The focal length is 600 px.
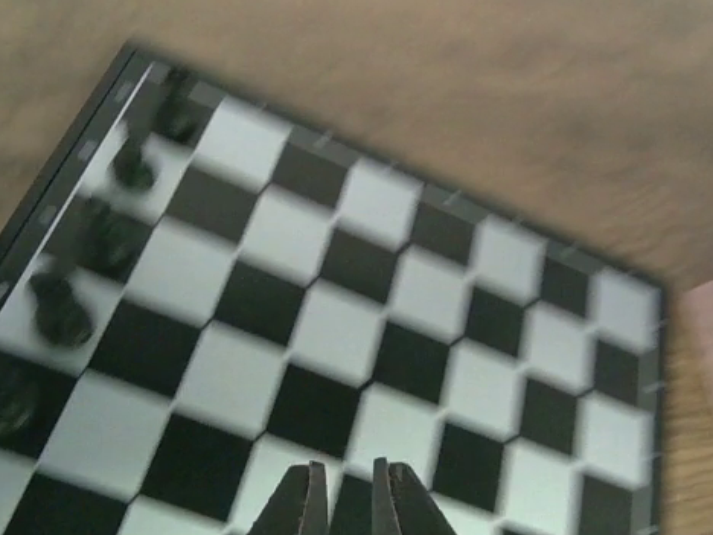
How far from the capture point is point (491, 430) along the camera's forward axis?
23.6 centimetres

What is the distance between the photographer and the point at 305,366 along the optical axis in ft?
0.730

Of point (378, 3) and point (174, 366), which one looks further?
point (378, 3)

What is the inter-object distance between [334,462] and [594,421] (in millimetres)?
118

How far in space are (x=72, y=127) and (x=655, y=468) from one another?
0.917 ft

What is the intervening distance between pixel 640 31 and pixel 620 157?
119 mm

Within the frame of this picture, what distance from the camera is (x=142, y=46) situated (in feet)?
0.842

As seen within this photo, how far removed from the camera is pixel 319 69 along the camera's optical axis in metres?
0.304

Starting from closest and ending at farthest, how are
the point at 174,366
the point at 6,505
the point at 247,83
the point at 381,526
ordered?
the point at 381,526
the point at 6,505
the point at 174,366
the point at 247,83

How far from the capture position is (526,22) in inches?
14.66

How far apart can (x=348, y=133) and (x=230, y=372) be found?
137mm

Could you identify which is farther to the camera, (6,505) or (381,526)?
(6,505)

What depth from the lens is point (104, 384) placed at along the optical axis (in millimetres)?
197

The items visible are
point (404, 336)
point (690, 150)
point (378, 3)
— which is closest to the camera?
point (404, 336)

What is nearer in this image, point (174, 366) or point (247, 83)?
point (174, 366)

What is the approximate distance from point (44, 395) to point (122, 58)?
14.3cm

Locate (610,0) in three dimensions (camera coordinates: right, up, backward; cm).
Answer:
(17.3, 18.2, -41.1)

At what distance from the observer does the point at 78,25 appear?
0.269 metres

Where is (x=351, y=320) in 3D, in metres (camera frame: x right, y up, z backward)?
(-0.002, -0.021, -0.236)

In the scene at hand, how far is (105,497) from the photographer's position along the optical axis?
0.184 meters

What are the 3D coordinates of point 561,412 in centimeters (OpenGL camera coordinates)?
(8.6, -6.1, -25.1)

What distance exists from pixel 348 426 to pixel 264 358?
0.039 meters

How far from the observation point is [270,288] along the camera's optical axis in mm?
230
